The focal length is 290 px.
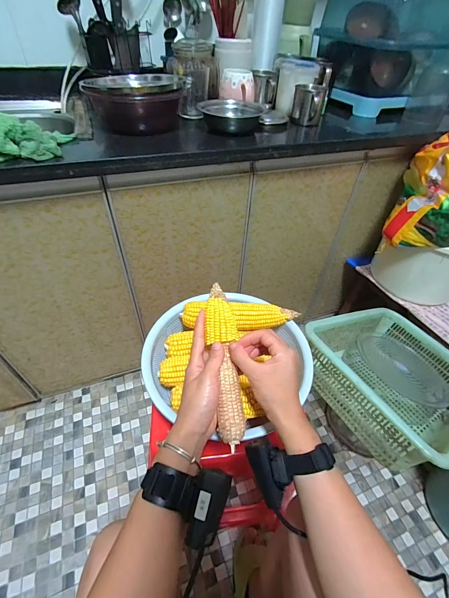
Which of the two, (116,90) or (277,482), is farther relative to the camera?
(116,90)

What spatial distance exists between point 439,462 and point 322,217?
26.10 inches

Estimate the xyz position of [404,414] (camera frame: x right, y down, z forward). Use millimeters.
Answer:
(450, 291, 714)

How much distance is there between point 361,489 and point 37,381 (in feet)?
3.501

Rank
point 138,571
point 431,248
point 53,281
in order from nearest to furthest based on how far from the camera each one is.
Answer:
point 138,571 → point 53,281 → point 431,248

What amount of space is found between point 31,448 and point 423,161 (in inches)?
55.83

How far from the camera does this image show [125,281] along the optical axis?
77.8 centimetres

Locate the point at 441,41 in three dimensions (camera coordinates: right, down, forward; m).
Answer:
(0.672, -0.796, 0.881)

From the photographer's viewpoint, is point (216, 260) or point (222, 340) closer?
point (222, 340)

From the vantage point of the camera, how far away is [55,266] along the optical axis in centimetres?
68.0

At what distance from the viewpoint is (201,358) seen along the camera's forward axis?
15.39 inches

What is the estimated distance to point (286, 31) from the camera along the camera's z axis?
0.914 metres

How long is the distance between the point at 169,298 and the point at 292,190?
0.474 m

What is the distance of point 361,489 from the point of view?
86.8 cm

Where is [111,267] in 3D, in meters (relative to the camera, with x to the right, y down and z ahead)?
(-0.293, -0.081, 0.739)

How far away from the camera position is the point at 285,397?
354 mm

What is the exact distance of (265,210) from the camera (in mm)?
787

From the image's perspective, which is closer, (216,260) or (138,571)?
(138,571)

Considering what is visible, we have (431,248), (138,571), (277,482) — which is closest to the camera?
(138,571)

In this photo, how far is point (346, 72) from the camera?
88.9cm

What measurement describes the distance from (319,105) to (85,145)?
562 millimetres

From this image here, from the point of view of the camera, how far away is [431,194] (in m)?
0.751

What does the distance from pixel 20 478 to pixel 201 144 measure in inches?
43.19
